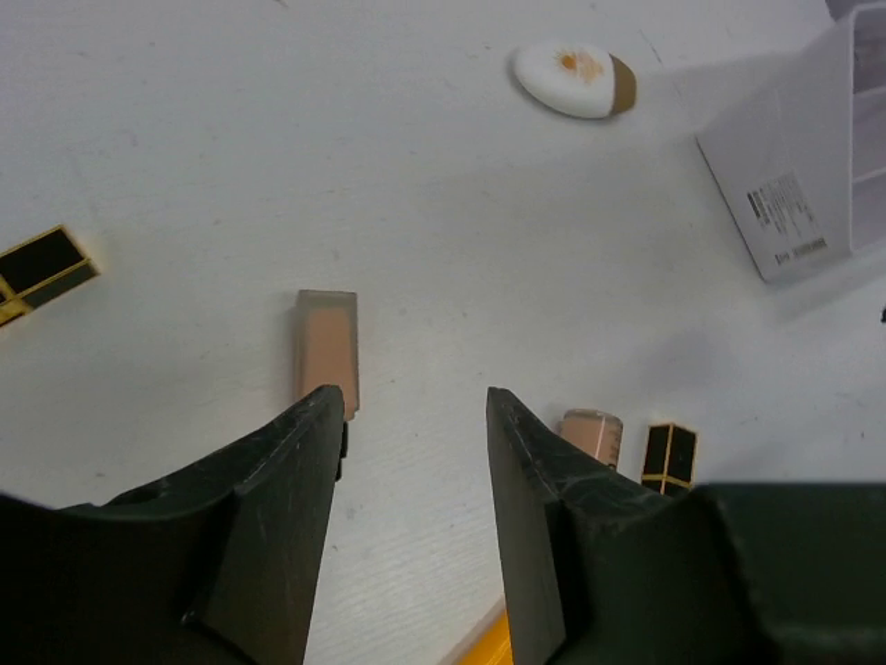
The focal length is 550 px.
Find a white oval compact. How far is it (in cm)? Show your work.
Pixel: (576, 79)
Edges: (570, 114), (579, 43)
Size in the image = √((579 − 570)² + (114 − 43)²) = 72 px
Real size ≈ 5.5 cm
Distance = focal length × real size / size in the image = 550 × 5.5 / 72 = 42.0 cm
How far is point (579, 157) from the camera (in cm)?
41.3
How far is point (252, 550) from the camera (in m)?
0.08
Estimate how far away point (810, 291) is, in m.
0.47
